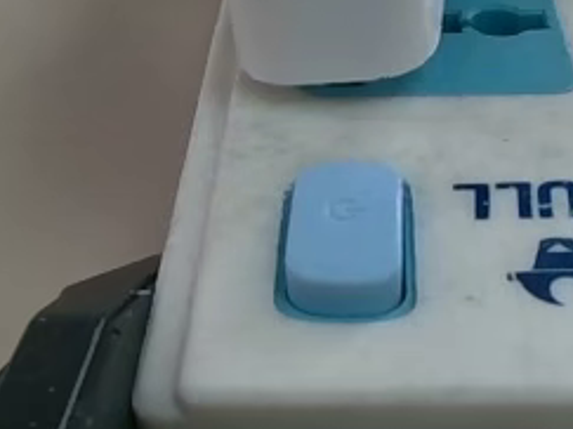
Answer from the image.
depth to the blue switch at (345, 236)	8.8 centimetres
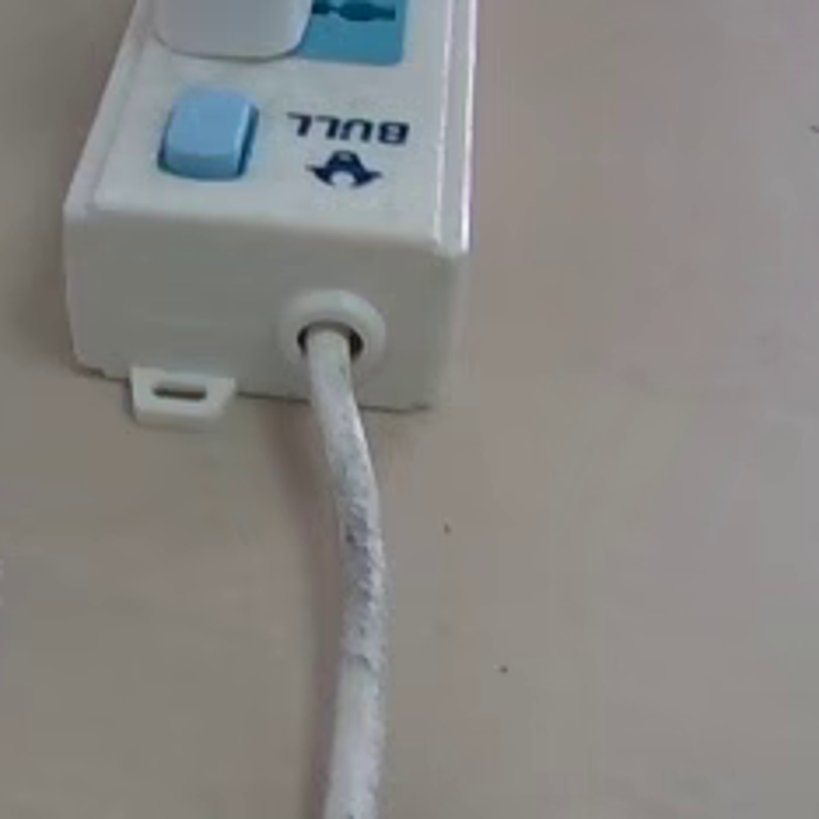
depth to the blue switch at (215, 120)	19.6 centimetres
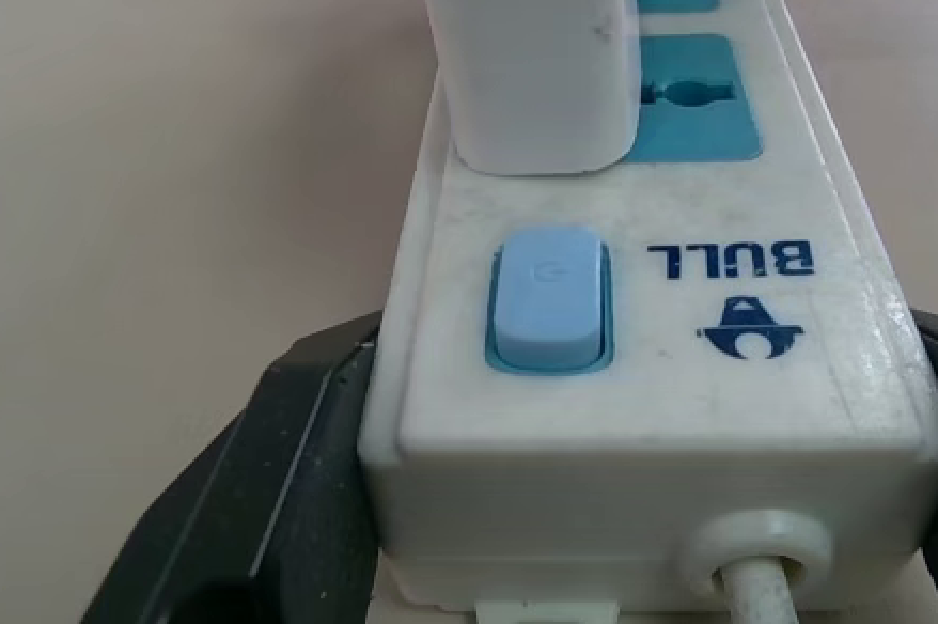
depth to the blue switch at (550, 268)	9.1 centimetres
